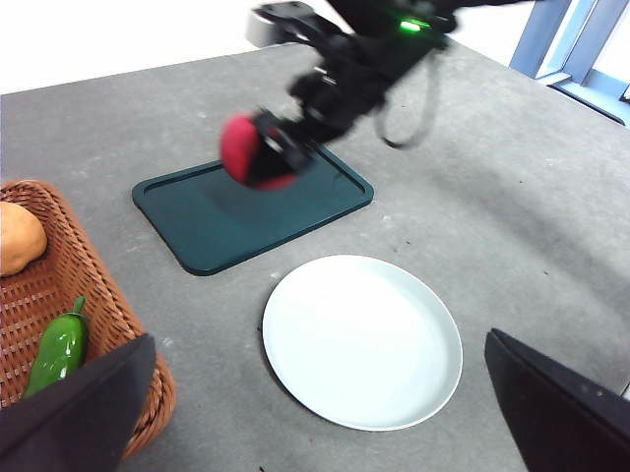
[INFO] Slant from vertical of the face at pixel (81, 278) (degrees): 23
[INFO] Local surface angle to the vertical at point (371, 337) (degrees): 89
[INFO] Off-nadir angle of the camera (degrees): 46
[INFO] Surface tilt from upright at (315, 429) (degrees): 90
